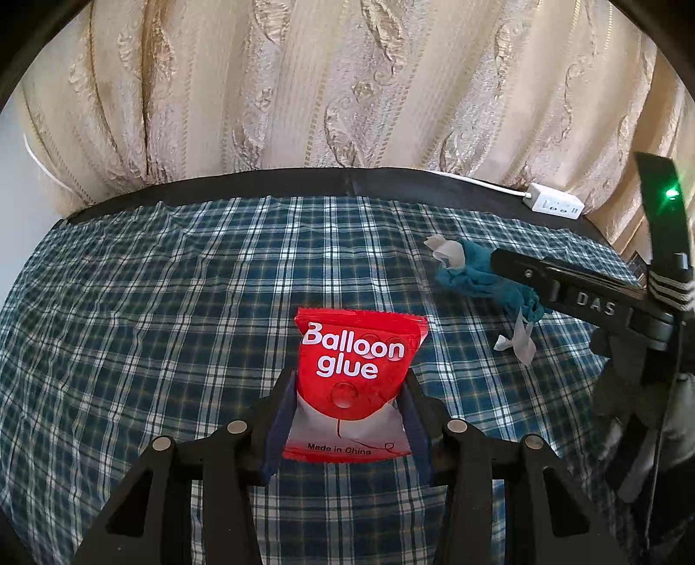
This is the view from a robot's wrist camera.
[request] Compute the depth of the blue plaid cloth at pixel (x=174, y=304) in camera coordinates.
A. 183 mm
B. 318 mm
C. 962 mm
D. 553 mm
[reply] A. 183 mm
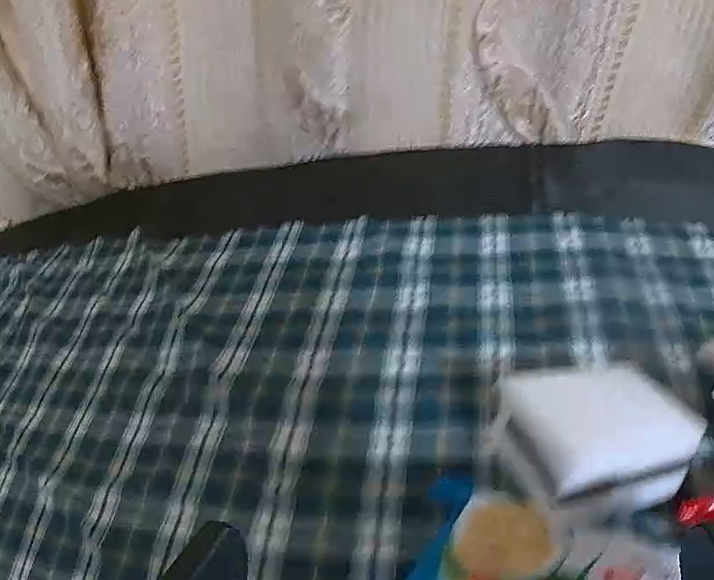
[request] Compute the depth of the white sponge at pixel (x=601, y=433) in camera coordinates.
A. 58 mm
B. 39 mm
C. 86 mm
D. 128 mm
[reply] D. 128 mm
